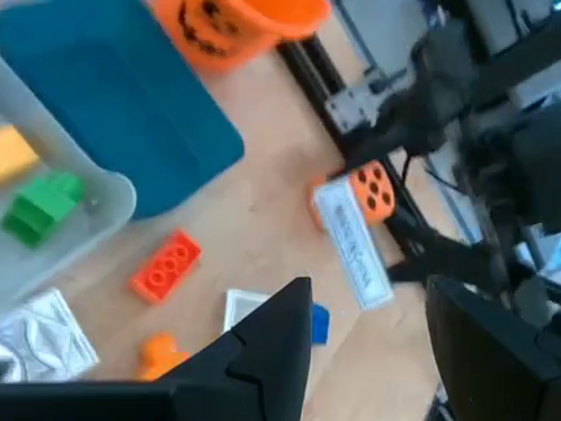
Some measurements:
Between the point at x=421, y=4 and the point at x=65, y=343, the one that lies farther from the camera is the point at x=421, y=4.
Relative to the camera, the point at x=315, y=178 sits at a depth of 0.561 m.
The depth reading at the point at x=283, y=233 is 0.504 m.
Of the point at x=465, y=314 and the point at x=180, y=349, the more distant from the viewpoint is the point at x=180, y=349.
